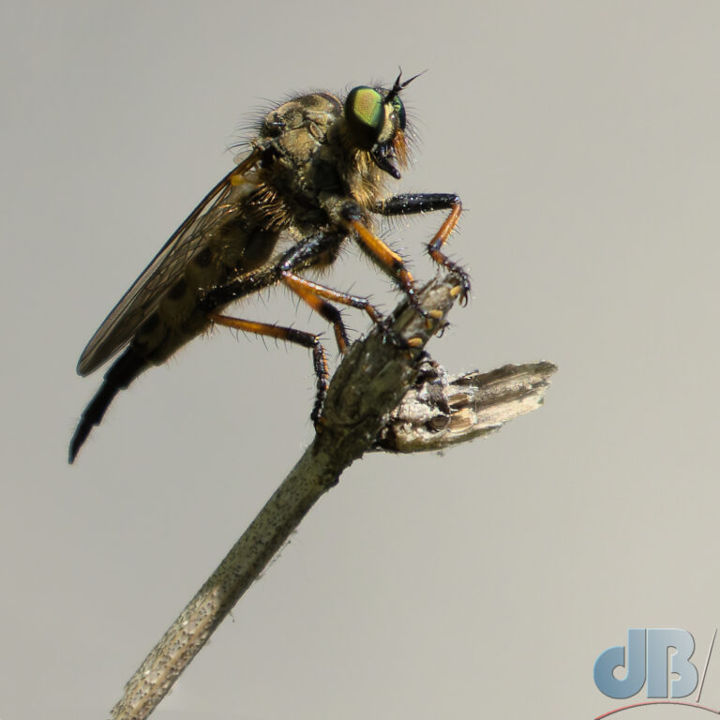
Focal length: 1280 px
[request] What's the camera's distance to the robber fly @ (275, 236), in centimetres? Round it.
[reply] around 5 centimetres
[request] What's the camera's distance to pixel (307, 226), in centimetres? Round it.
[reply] around 5 centimetres
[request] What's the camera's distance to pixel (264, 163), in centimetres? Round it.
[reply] around 5 centimetres
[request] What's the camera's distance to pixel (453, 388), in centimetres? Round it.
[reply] around 4 centimetres
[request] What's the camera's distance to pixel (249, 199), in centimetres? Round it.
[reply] around 5 centimetres
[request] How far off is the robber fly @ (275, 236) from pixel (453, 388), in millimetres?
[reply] around 11 millimetres
